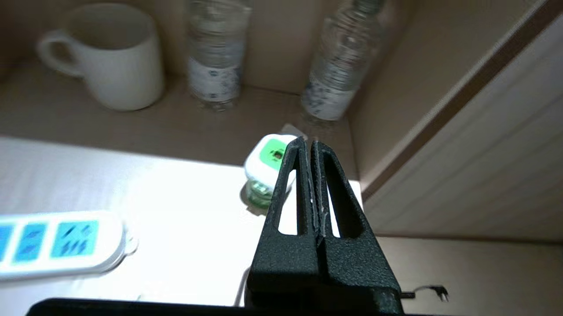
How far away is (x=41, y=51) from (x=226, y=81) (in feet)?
0.65

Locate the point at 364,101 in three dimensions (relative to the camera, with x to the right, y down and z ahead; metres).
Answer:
(0.118, -0.084, 0.404)

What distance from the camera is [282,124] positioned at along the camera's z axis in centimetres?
41.1

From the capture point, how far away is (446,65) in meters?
0.24

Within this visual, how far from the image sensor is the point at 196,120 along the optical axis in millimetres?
383

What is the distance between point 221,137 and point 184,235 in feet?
0.45

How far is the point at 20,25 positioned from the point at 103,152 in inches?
8.12

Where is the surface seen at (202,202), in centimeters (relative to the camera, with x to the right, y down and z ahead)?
(-9.0, 4.8, 31.9)

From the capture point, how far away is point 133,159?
1.089 feet

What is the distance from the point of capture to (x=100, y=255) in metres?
0.25

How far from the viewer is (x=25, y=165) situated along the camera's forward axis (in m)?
0.30

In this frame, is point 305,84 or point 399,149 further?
point 305,84

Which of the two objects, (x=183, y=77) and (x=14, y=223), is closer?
(x=14, y=223)

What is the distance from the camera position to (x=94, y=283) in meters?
0.25

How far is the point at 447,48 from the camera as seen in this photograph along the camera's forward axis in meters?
0.24

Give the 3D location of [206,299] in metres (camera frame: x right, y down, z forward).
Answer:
(-0.071, 0.132, 0.266)

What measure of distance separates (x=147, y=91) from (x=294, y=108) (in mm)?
204

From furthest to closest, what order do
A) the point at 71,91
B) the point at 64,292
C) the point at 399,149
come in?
the point at 71,91 → the point at 399,149 → the point at 64,292

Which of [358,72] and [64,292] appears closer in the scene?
[64,292]

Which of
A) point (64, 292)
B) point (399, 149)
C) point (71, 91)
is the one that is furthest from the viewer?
point (71, 91)

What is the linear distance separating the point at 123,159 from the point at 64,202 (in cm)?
7.1

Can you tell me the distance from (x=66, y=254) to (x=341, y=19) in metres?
0.35

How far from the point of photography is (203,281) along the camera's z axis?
10.80 inches
